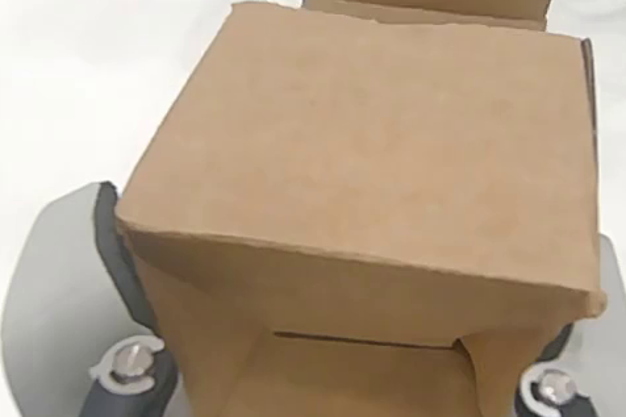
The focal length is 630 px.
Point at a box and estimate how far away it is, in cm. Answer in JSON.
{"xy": [358, 212], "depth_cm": 10.9}
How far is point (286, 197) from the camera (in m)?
0.112
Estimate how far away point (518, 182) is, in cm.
11.2
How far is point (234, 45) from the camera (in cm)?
13.4
